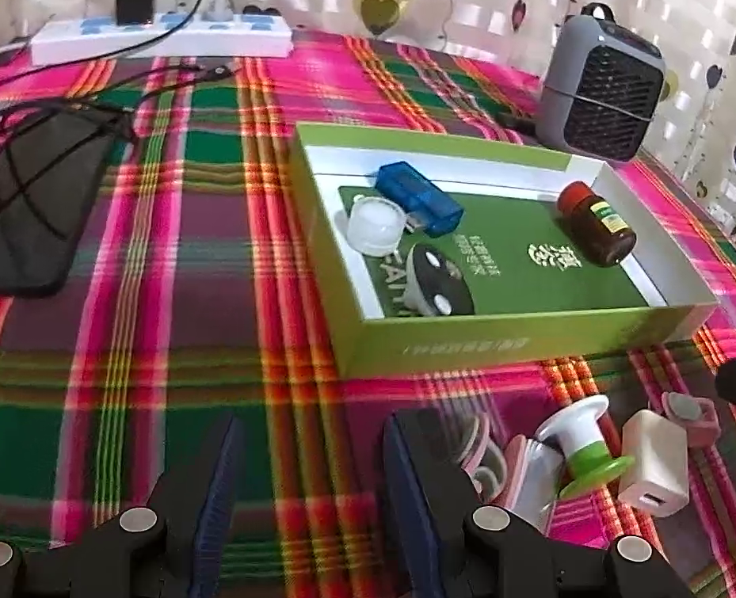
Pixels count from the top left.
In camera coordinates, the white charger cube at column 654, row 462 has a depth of 17.3 centimetres.
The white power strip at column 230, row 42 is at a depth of 39.7 centimetres.
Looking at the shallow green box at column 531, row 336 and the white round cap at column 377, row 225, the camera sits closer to the shallow green box.
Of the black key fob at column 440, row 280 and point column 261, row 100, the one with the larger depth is point column 261, row 100.
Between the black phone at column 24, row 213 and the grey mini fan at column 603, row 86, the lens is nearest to the black phone.
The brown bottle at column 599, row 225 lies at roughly 27.9 centimetres from the camera.
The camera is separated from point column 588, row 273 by 28.3 centimetres.
